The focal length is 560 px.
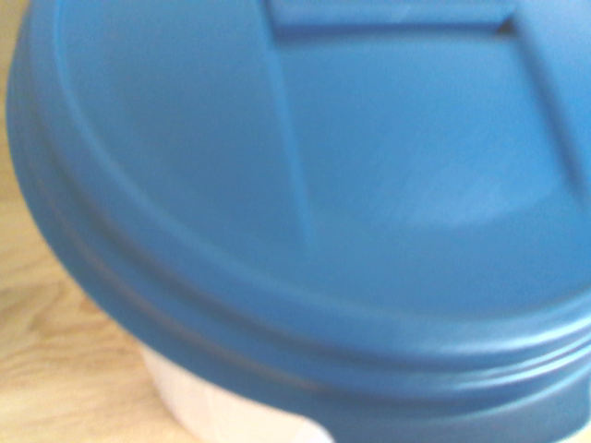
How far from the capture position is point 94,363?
26.4 cm

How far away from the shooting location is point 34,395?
0.253 m

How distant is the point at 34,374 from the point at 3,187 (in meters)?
0.098

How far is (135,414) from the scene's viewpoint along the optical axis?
0.258 meters

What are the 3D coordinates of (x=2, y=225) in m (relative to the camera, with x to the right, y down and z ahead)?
(-0.146, 0.005, 0.281)

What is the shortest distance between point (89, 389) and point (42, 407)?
2.1 centimetres

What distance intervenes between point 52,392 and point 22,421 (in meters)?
0.016

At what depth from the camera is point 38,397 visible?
9.94 inches

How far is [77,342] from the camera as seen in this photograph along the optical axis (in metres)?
0.266

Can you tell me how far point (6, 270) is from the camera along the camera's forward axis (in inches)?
10.73

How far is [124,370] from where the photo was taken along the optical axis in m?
0.265

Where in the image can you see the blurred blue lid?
(323, 185)

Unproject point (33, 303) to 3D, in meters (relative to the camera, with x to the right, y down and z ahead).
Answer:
(-0.125, 0.042, 0.270)

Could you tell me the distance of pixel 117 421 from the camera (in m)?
0.255
